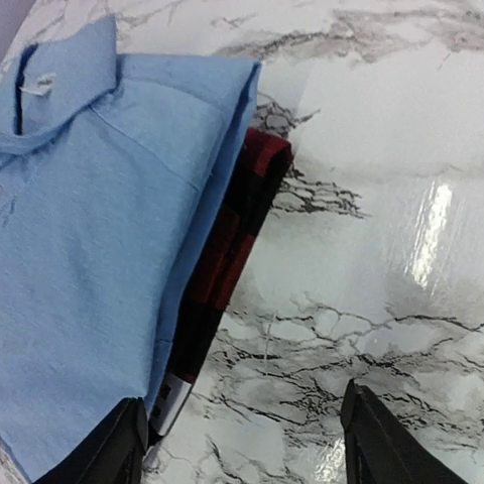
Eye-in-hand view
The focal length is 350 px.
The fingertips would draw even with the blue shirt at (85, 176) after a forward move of 7 centimeters.
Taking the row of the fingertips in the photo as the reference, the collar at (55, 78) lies above it.
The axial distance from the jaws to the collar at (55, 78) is 12 centimeters.
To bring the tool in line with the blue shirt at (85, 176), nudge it left.
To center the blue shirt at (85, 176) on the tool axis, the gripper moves 6 centimeters left and 5 centimeters up.
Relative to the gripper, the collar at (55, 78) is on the left.
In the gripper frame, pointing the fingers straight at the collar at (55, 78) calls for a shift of 10 centimeters left and 10 centimeters up.
